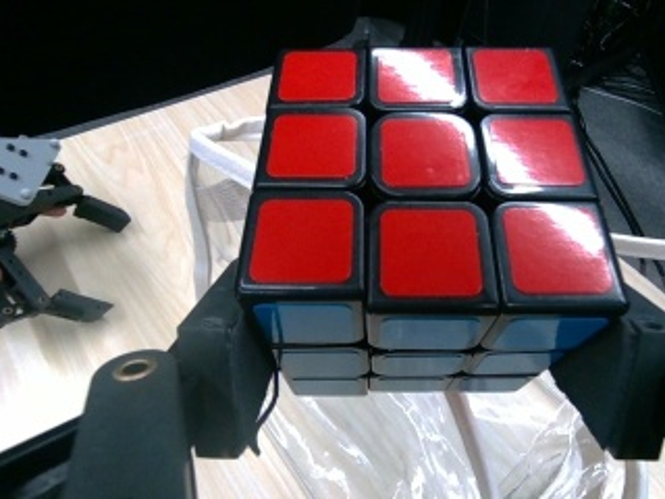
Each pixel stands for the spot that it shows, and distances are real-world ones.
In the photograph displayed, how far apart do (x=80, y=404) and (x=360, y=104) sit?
338mm

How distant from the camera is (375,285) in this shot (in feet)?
0.225

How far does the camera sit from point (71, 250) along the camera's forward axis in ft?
1.360

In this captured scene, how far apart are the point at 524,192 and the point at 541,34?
122.8 centimetres

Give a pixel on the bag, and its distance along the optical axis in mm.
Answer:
(368, 437), 324 mm

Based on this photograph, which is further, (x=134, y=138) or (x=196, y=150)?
(x=134, y=138)

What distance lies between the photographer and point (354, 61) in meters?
0.091

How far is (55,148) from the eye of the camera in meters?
0.326

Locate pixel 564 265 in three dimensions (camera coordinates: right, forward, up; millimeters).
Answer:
(36, 68, -2)

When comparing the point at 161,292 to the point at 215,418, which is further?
the point at 161,292

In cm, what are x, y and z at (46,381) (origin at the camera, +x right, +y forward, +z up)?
(-20.6, 34.3, -9.6)

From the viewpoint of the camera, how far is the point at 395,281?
2.71 inches

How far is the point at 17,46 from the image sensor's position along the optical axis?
1.004 meters

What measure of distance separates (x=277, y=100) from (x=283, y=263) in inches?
1.35

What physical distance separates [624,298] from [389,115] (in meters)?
0.050

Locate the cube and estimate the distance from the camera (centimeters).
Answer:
[431,219], 7.3 centimeters

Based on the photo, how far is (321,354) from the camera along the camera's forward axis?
8.7 cm

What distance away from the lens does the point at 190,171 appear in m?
0.211

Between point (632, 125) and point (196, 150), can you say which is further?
point (632, 125)
